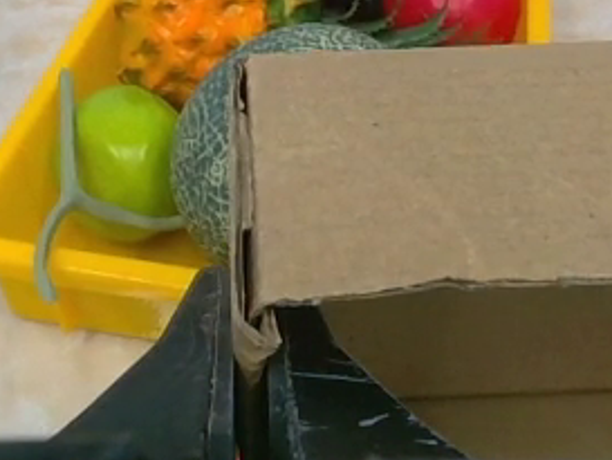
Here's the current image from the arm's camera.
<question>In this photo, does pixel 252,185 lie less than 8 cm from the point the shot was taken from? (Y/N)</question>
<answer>N</answer>
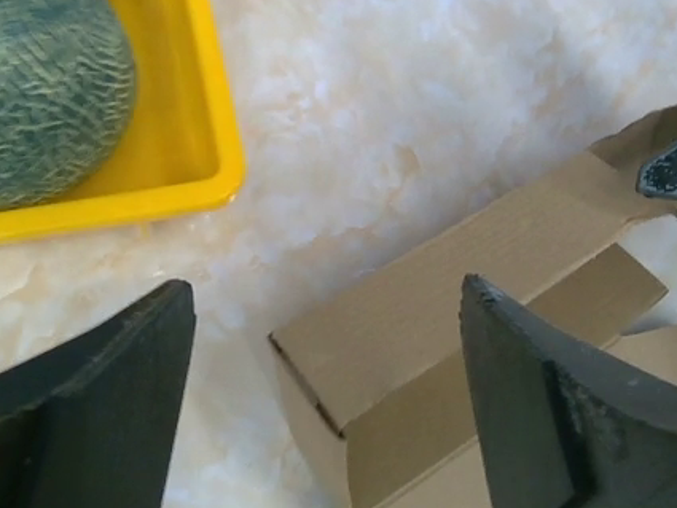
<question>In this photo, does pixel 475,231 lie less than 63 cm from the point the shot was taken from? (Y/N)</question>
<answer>Y</answer>
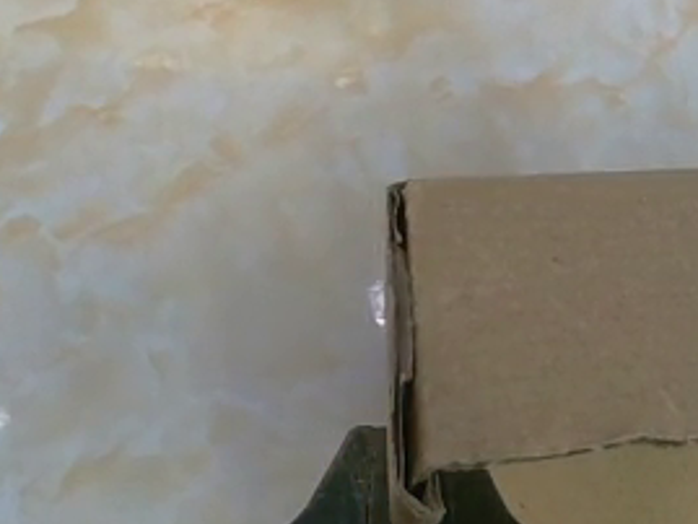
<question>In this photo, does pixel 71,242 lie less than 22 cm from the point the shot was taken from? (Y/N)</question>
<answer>N</answer>
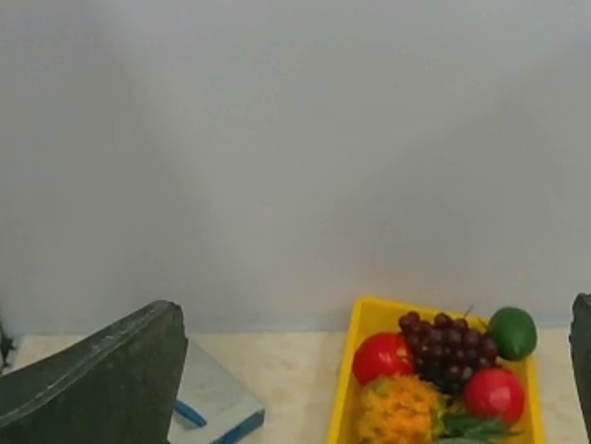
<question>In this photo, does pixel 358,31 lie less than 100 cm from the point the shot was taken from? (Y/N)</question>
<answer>Y</answer>
